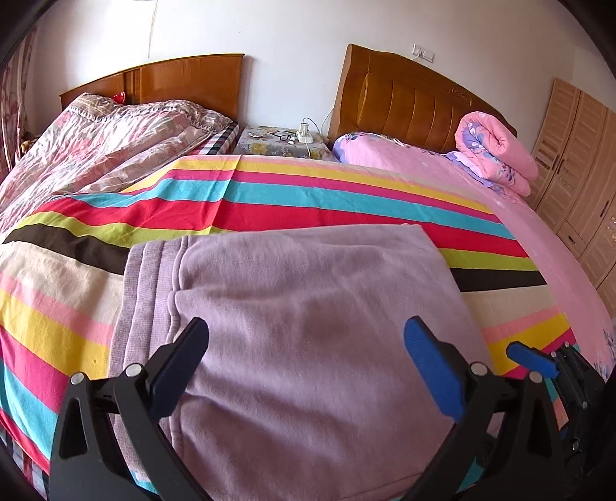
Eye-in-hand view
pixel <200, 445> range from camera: 0.093 m.
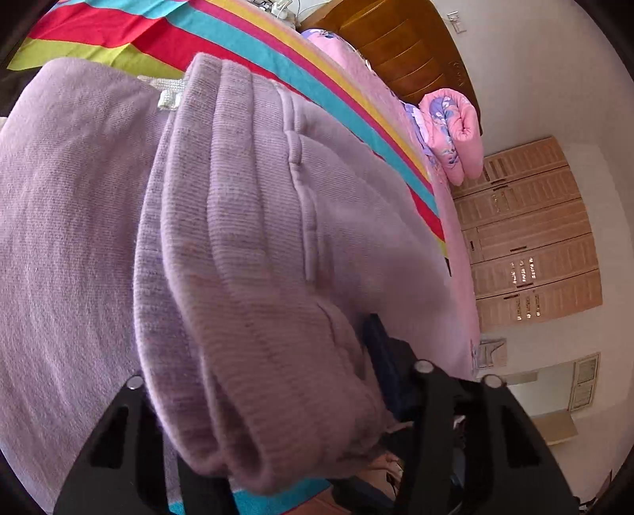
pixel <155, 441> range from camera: 0.048 m.
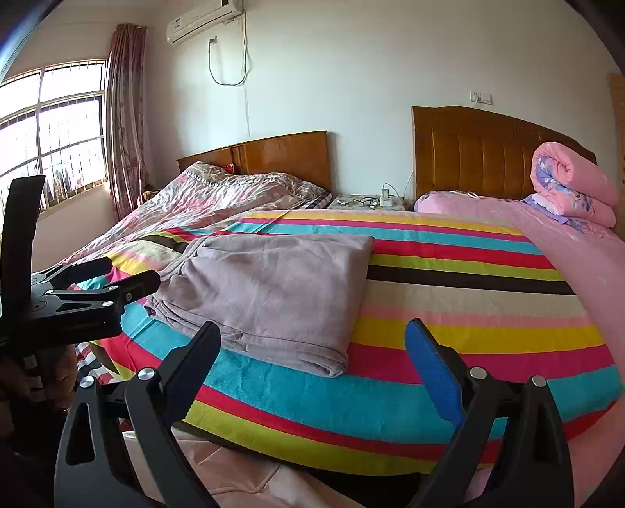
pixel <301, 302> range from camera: 0.253 m.
